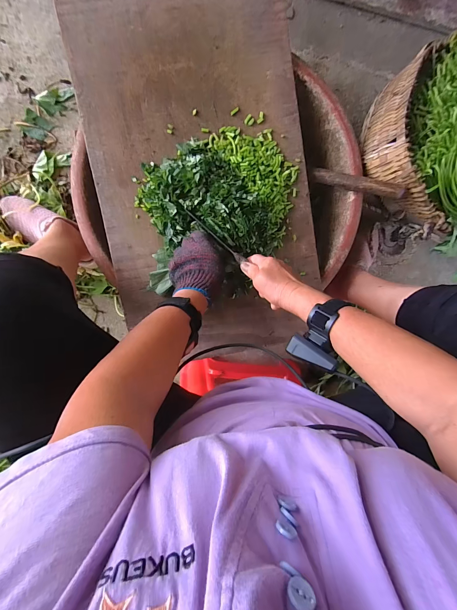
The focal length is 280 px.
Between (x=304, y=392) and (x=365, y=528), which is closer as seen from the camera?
(x=365, y=528)

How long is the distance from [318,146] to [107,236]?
539 millimetres

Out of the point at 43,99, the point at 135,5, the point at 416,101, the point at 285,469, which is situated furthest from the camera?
the point at 43,99

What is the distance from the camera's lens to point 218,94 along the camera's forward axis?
559 mm

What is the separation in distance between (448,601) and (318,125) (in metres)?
0.765

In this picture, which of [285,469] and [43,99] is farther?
[43,99]

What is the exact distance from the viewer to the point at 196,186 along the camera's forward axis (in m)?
0.525

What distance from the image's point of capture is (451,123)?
1.757ft

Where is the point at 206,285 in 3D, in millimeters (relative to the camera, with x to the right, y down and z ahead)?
(-38, -34, 476)

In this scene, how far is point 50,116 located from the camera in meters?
0.708

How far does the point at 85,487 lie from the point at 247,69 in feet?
2.358

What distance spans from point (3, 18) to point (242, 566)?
3.831ft

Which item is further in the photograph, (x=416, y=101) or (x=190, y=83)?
(x=416, y=101)

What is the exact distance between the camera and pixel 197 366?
746mm

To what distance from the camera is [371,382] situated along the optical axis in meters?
0.319

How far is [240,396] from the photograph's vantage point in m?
0.368

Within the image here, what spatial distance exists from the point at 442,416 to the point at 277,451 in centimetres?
16.8

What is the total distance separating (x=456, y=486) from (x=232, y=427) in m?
0.185

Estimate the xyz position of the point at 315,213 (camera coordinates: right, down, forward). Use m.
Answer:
(0.232, -0.244, 0.733)

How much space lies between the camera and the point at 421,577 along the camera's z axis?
134 millimetres

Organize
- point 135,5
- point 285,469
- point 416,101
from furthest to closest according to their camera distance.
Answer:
point 416,101 > point 135,5 > point 285,469

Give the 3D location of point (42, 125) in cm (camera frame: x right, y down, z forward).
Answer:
(-48.0, -46.0, 71.0)

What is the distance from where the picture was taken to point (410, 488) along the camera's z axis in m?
0.178
